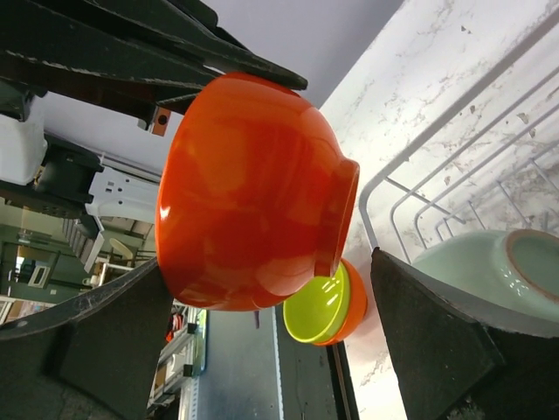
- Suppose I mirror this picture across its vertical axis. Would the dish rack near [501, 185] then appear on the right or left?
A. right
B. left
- B. left
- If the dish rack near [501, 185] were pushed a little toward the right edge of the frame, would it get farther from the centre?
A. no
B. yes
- B. yes
